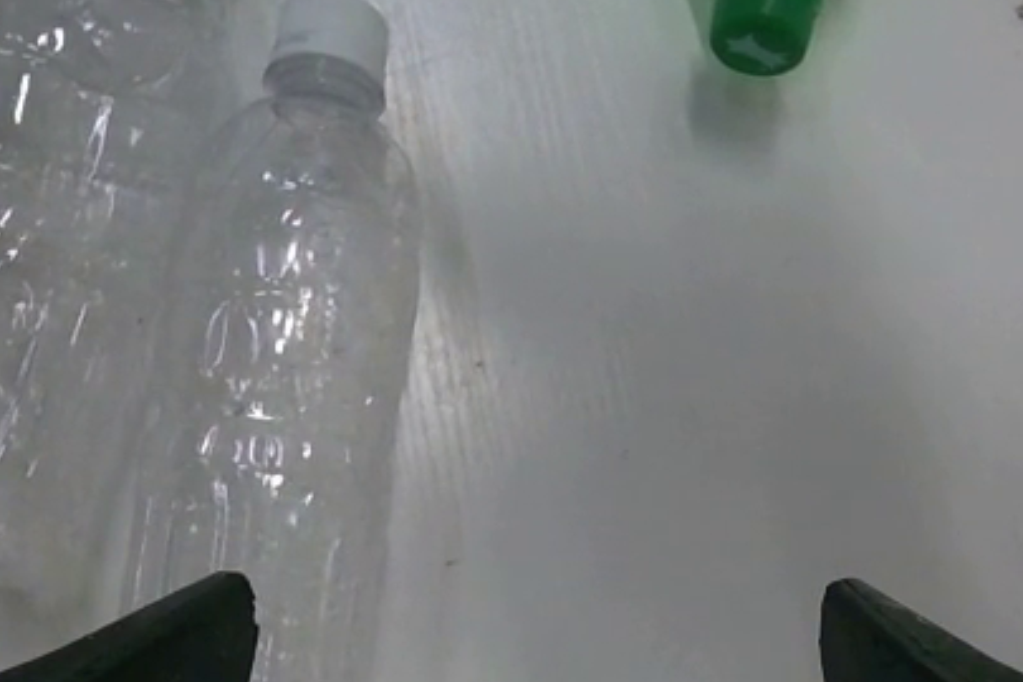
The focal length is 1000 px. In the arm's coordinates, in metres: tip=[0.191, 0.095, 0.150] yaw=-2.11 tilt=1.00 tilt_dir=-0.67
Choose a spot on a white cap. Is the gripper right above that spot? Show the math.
White cap: at (332, 23)
Going straight down, the gripper lands at: (456, 596)
Offset right in the image ≈ -0.038 m
Offset up in the image ≈ 0.150 m
Image right, in the arm's axes = (cos(yaw), sin(yaw)) = (cos(-2.11), sin(-2.11)) = (-0.513, -0.858)
Image up, in the arm's axes = (-sin(yaw), cos(yaw)) = (0.858, -0.513)
Move = offset right × image right + offset up × image up = -0.038 × (-0.513, -0.858) + 0.150 × (0.858, -0.513) = (0.148, -0.044) m
Goal = tip + move = (0.191, 0.095) + (0.148, -0.044) = (0.339, 0.051) m
Distance to move = √(0.148² + (-0.044)²) = 0.154 m
Lined up (within 0.02 m)? 0.154 ≥ 0.02, so no
